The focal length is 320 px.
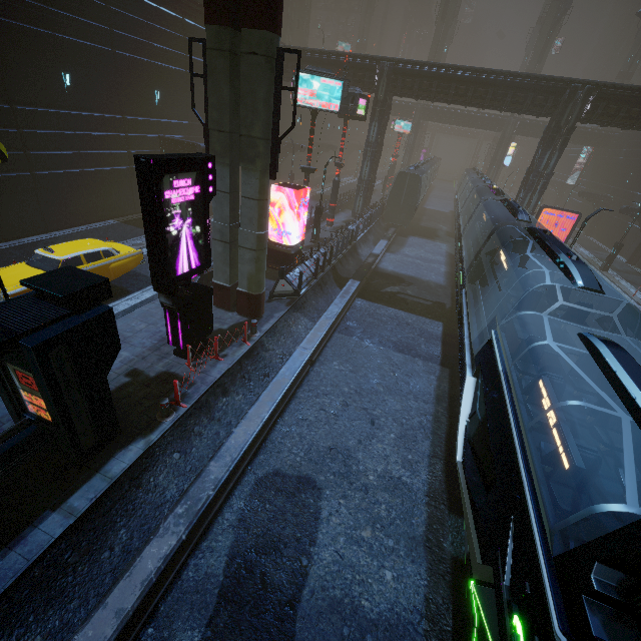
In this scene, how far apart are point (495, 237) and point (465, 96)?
17.4m

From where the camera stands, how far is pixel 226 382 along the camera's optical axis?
1045 centimetres

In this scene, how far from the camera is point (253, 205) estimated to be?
11.0 metres

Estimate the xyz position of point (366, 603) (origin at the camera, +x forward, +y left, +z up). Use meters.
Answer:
(6.71, -0.95, -5.92)

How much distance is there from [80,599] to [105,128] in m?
22.5

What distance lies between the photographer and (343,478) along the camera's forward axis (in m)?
9.03

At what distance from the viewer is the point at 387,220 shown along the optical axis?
103 feet

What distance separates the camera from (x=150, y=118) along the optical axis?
2148 cm

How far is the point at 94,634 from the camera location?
17.3ft

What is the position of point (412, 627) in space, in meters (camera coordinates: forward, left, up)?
(6.49, -1.86, -6.21)

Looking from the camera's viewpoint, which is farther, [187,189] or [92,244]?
[92,244]

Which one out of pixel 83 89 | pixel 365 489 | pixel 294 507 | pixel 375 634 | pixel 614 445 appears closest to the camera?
pixel 614 445

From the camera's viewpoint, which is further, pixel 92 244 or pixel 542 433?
pixel 92 244

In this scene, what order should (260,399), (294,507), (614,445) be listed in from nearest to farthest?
1. (614,445)
2. (294,507)
3. (260,399)

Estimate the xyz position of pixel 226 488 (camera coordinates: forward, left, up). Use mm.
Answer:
(8117, 2372, -4249)

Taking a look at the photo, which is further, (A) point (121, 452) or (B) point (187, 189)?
(B) point (187, 189)

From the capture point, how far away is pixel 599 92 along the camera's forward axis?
69.7 feet

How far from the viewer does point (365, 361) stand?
45.3 ft

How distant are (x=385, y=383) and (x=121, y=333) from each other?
991 centimetres

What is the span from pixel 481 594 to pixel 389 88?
30.9 metres

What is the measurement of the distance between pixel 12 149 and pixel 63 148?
244cm

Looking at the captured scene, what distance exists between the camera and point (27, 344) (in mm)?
5387

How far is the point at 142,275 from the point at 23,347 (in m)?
10.6
